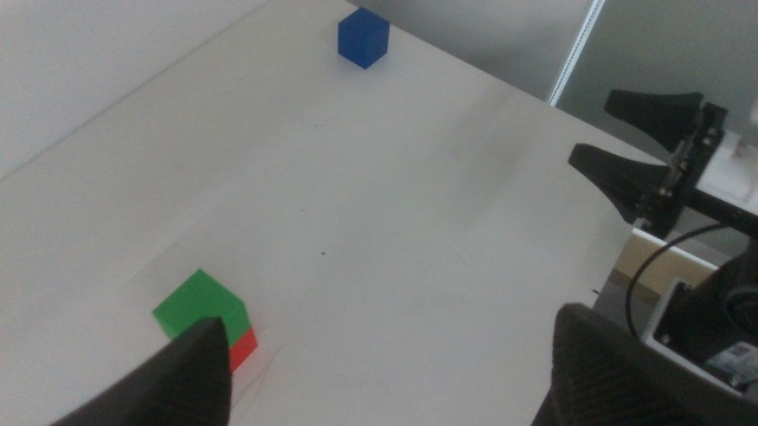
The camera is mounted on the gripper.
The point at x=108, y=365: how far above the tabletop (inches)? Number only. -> 0.0
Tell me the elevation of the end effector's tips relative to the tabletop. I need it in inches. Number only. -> 15.6
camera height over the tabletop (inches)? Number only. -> 20.1
